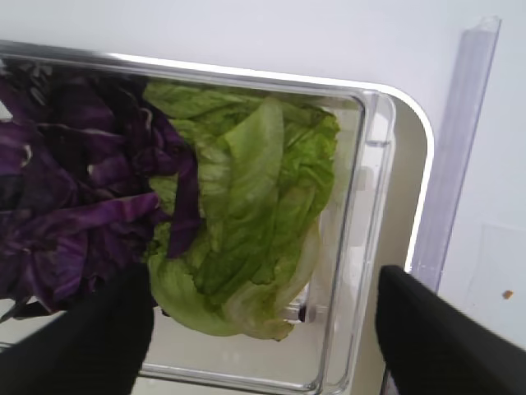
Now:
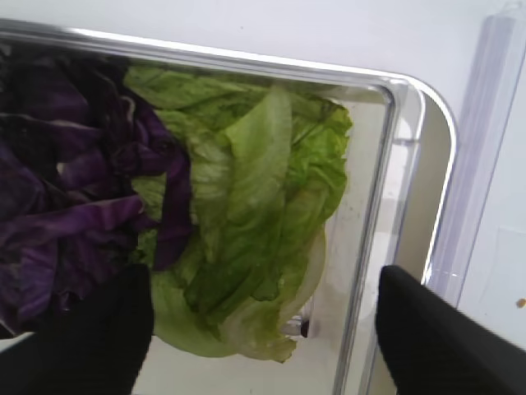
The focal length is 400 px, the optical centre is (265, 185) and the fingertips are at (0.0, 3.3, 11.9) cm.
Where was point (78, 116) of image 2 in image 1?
[105, 125]
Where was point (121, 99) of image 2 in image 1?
[141, 110]
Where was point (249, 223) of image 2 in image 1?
[247, 216]
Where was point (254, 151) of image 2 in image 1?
[249, 153]
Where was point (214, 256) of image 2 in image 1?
[218, 245]
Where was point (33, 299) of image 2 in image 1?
[66, 282]
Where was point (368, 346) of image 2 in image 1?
[353, 325]
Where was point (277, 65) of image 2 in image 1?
[269, 79]
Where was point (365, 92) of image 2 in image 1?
[348, 101]
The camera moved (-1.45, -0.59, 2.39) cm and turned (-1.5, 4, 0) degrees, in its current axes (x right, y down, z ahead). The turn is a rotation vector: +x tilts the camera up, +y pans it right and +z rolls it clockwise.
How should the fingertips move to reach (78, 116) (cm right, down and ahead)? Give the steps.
In image 1: (105, 125)
Lens distortion: small
Without the rotation = (105, 125) rotated by (1.5, -4, 0) degrees = (71, 112)
Parallax in x = 71 − 78 = -7 px, too small to triangulate
Depth by eye ≈ 15.3 cm
Right of the camera = (x − centre x) × depth / focal length = (78 − 265) × 15.3 / 400 = -7.2 cm
Down from the camera = (y − centre y) × depth / focal length = (116 − 185) × 15.3 / 400 = -2.6 cm
From the fingertips = (right, down, depth) − fingertips = (-7.2, -2.6, 15.3) − (0.0, 3.3, 11.9) = (-7.2, -5.9, 3.4) cm
Between the fingers? no
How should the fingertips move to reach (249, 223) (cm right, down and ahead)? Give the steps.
In image 1: (247, 216)
Lens distortion: small
Without the rotation = (247, 216) rotated by (1.5, -4, 0) degrees = (219, 206)
Parallax in x = 219 − 249 = -30 px
Pixels from centre = 219 − 265 = -46 px
Depth = (focal length × move right − pixels from centre × move ahead) / parallax = (400 × (-1.45) − (-46) × 2.39) / (-30) = (-580 − (-109.94)) / (-30) = -470.06 / (-30) = 15.7 cm
Right of the camera = (x − centre x) × depth / focal length = (249 − 265) × 15.7 / 400 = -0.6 cm
Down from the camera = (y − centre y) × depth / focal length = (223 − 185) × 15.7 / 400 = 1.5 cm
From the fingertips = (right, down, depth) − fingertips = (-0.6, 1.5, 15.7) − (0.0, 3.3, 11.9) = (-0.6, -1.8, 3.8) cm
Between the fingers? no
